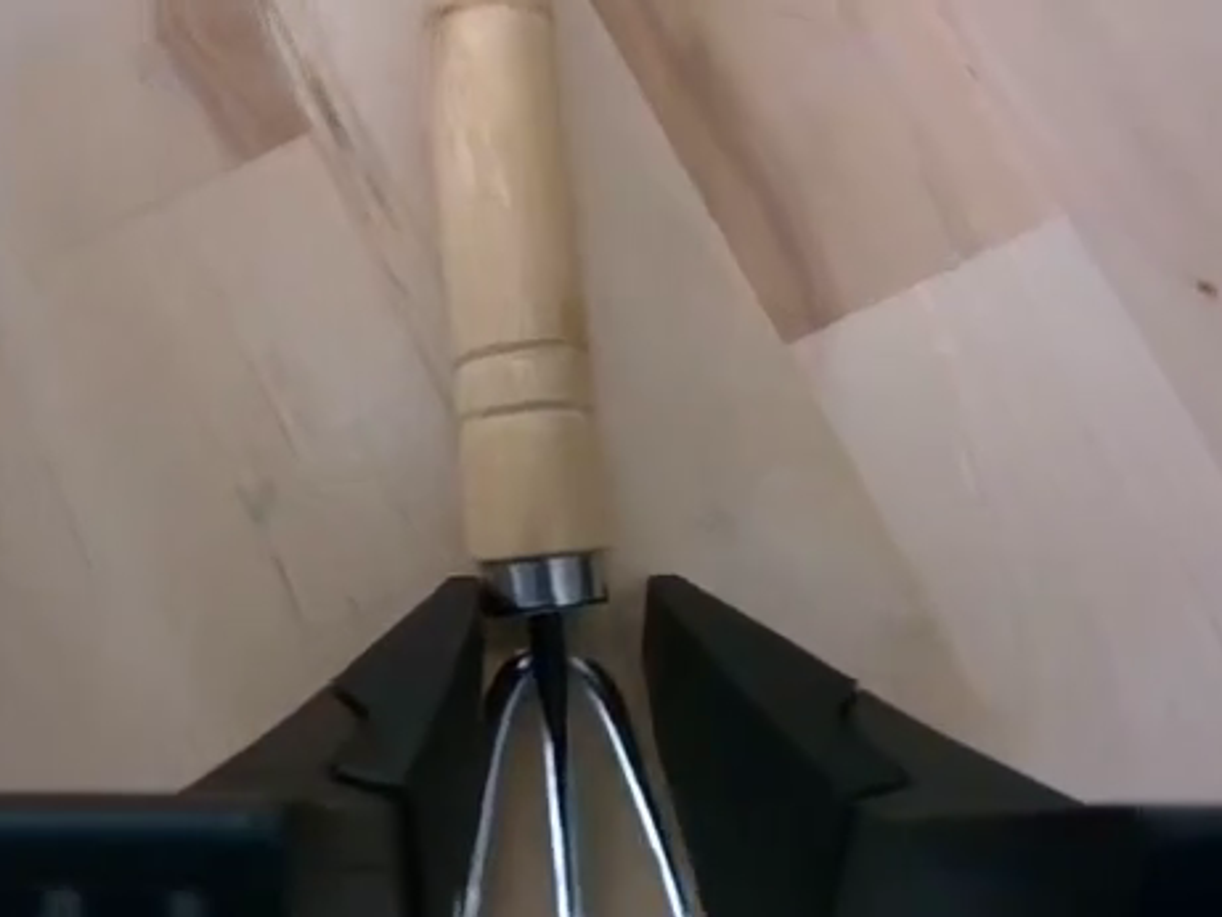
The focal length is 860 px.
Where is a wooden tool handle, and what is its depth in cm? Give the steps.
Position in the image: (510, 247)
Endpoints: (450, 283), (576, 273)
Size in the image = √((576 − 450)² + (283 − 273)²) = 126 px
True size ≈ 1.3 cm
Depth = focal length × true size / size in the image = 860 × 1.3 / 126 = 8.9 cm
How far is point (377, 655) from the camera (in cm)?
7.9
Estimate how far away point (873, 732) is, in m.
0.065
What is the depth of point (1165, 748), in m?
0.086
